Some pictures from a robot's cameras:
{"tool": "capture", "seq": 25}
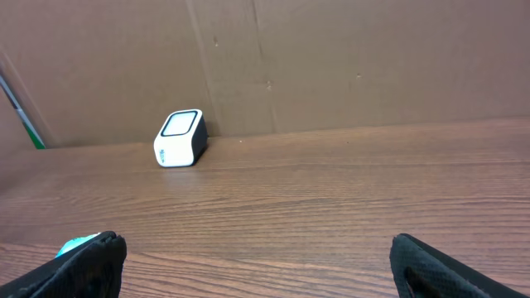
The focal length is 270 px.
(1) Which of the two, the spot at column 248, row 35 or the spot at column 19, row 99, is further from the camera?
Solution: the spot at column 19, row 99
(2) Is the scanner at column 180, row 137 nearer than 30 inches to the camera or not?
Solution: yes
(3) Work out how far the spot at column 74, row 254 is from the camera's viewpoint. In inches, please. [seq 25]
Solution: 2.9 inches
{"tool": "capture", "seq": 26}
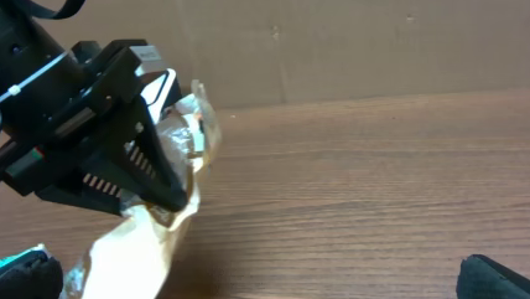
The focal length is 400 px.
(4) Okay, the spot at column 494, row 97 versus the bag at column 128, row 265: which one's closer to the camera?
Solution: the bag at column 128, row 265
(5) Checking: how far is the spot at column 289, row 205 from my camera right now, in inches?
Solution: 16.5 inches
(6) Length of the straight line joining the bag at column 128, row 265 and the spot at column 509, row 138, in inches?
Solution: 16.5 inches
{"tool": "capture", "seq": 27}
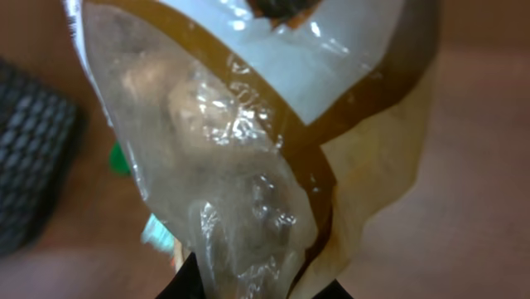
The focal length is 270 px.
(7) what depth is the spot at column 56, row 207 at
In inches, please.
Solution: 23.4 inches
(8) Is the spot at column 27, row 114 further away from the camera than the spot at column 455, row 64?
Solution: yes
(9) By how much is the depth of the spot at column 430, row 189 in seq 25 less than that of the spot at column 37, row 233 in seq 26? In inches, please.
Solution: 3.2 inches
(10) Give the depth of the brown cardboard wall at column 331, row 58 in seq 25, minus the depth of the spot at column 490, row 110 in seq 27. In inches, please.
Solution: 6.2 inches
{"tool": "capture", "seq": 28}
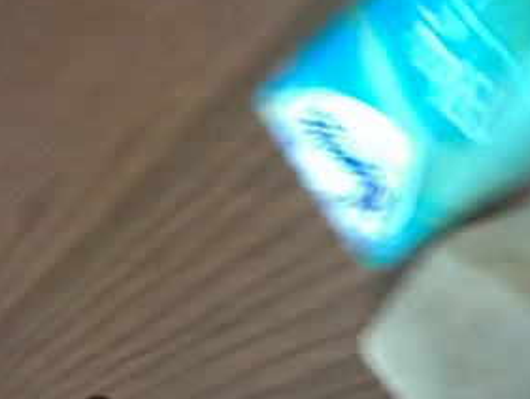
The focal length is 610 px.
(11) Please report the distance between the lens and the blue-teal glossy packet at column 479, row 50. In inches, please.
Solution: 4.4 inches
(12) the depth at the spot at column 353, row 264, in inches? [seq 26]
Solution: 13.1 inches
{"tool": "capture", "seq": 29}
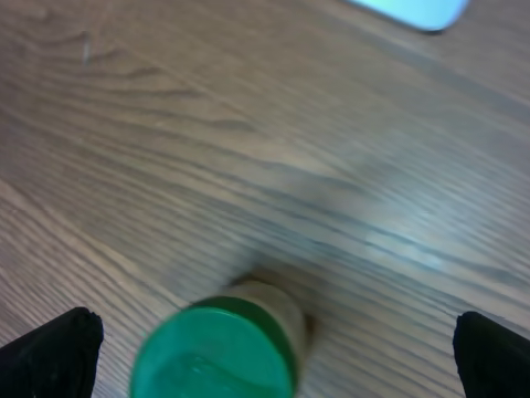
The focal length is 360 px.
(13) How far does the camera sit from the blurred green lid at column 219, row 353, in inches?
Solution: 5.5 inches
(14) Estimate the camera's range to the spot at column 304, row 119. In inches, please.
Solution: 9.0 inches
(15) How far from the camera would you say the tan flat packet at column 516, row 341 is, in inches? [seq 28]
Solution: 5.3 inches
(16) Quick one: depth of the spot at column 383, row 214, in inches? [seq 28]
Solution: 5.3 inches
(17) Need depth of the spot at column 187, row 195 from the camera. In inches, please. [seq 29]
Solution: 9.4 inches
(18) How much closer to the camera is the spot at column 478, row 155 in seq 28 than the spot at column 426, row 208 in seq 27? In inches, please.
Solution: 10.2 inches
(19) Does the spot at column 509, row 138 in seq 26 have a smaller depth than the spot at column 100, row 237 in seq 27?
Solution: yes
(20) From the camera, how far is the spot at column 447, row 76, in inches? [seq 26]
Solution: 22.3 inches
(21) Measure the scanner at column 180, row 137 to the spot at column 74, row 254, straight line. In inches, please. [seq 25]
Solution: 19.8 inches
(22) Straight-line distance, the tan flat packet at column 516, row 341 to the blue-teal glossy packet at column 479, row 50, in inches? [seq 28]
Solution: 2.6 inches
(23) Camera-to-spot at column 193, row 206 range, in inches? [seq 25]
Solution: 17.3 inches
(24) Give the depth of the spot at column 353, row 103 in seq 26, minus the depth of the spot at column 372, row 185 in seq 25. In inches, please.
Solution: 7.8 inches
